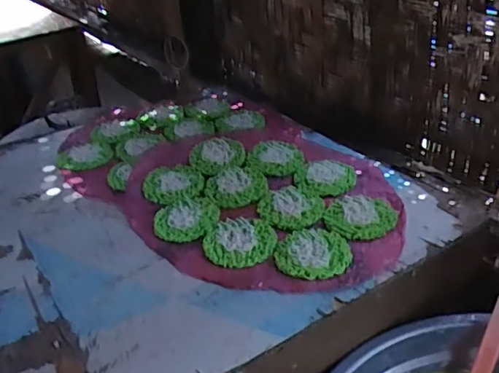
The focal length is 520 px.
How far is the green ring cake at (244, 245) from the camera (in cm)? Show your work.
Edge pixels: (202, 242), (277, 242)
Physical span ≈ 8.3 cm
Span in pixels = 277 - 202 = 75 px
Distance from the camera = focal length * physical span / span in pixels = 520 * 8.3 / 75 = 57.5 cm
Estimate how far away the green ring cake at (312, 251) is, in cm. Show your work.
Edge pixels: (273, 254), (352, 254)
Physical span ≈ 8.5 cm
Span in pixels = 352 - 273 = 79 px
Distance from the camera = focal length * physical span / span in pixels = 520 * 8.5 / 79 = 55.9 cm
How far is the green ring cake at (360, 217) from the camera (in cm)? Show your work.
Edge pixels: (323, 217), (398, 217)
Physical span ≈ 8.8 cm
Span in pixels = 398 - 323 = 75 px
Distance from the camera = focal length * physical span / span in pixels = 520 * 8.8 / 75 = 61.0 cm
